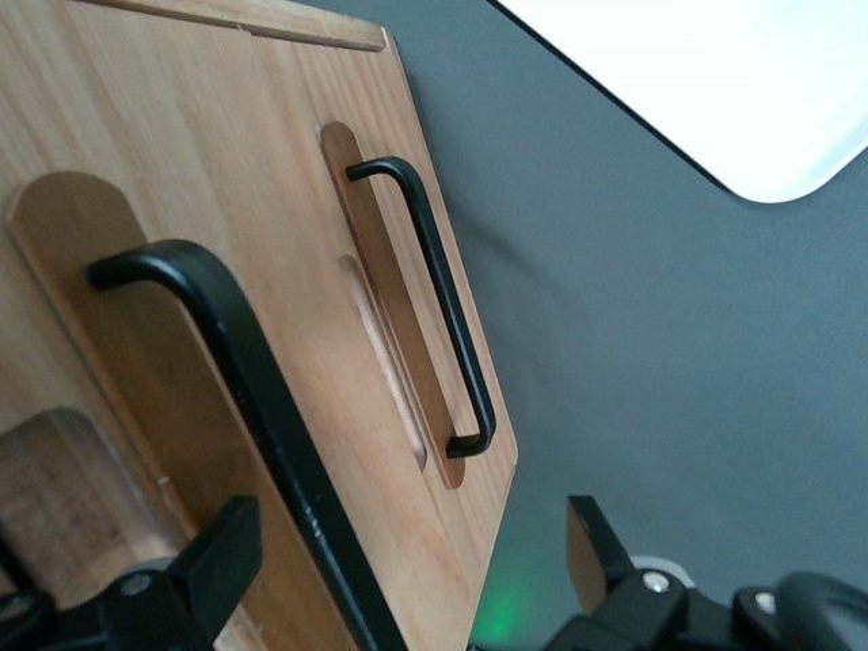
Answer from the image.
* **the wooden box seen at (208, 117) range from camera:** 17 cm.
